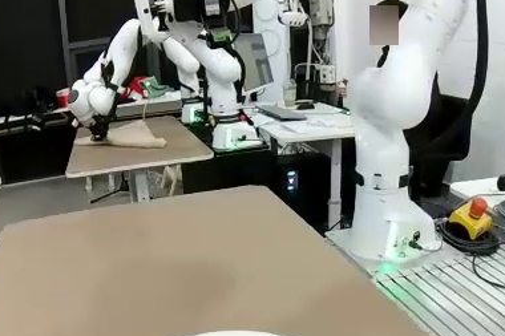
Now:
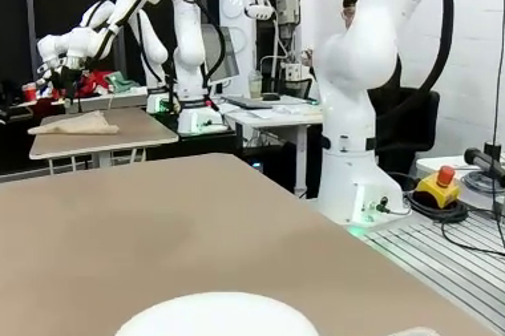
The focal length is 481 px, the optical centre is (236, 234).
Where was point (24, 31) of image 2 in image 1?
[57, 36]
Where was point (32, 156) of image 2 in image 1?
[69, 174]
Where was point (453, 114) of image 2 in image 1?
[487, 119]
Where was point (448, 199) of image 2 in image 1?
[480, 231]
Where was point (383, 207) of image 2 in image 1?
[415, 243]
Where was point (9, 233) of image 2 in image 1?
[50, 281]
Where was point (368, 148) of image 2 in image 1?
[402, 185]
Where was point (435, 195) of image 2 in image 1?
[467, 227]
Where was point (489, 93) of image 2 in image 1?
out of view
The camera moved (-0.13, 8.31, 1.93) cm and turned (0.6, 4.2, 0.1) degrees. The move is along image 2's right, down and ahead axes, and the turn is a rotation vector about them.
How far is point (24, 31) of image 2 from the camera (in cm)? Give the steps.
In image 1: (57, 36)
Lens distortion: too large to triangulate
Depth by eye ≈ 439.4 cm
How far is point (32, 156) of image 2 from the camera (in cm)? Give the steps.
In image 1: (69, 174)
Lens distortion: too large to triangulate
Depth by eye ≈ 171.8 cm
